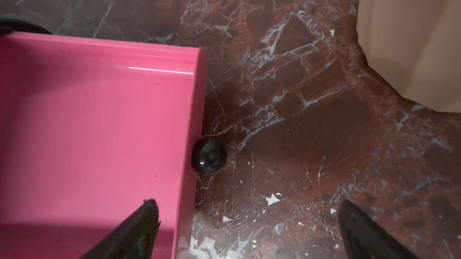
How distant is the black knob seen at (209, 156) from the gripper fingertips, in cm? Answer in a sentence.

I'd put it at 5.8 centimetres.

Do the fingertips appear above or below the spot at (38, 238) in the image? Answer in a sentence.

The fingertips appear above the spot at (38, 238) in the image.

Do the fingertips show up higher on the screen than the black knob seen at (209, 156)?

No.

